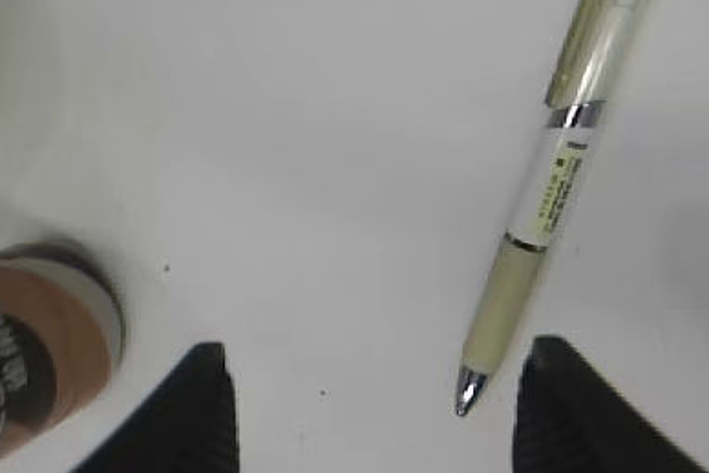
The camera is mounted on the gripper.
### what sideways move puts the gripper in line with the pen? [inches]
2.0 to the right

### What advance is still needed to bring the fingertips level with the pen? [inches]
4.3

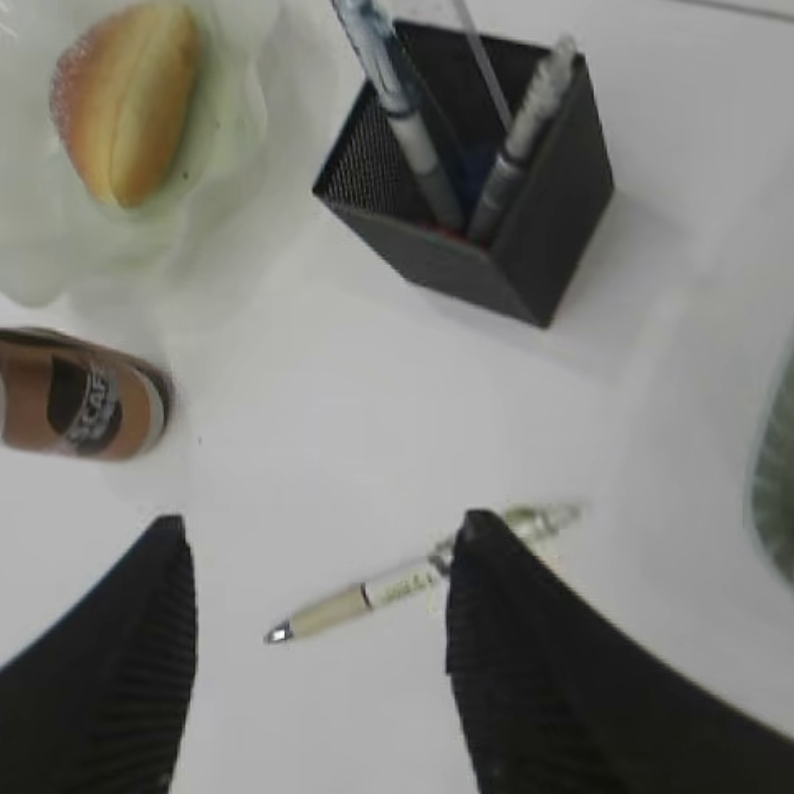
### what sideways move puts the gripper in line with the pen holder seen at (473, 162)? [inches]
3.0 to the right

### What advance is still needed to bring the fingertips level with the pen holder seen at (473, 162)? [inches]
10.6

